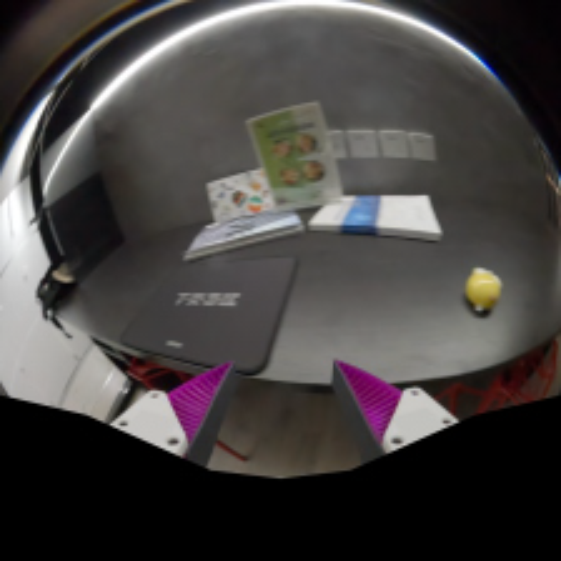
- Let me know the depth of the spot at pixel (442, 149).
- It's roughly 0.454 m from the lens.
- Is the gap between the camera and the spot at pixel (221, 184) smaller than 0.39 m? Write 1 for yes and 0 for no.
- 0
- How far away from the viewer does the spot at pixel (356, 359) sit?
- Looks like 0.218 m.
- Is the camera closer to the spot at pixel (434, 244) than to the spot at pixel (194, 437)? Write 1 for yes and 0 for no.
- 0
